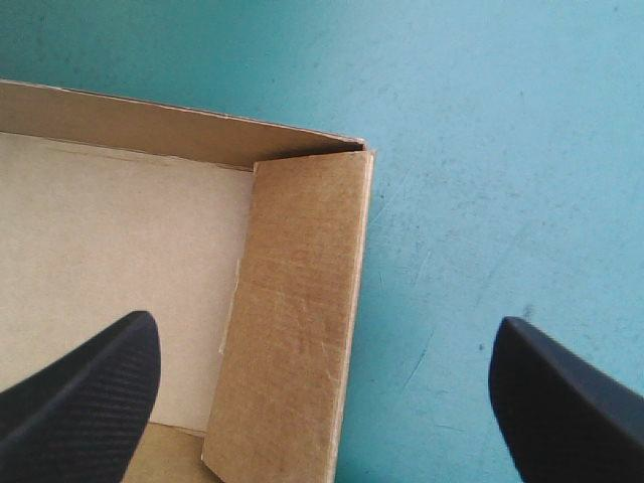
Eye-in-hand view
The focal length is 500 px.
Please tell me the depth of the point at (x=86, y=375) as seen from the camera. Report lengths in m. 0.088m.
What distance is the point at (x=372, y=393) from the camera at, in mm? 323mm.
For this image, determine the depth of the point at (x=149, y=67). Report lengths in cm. 35.4cm.
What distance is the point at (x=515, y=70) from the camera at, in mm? 342mm.
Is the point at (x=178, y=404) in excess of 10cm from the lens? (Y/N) Y.
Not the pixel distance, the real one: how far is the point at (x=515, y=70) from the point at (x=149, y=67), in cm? 25.4cm.
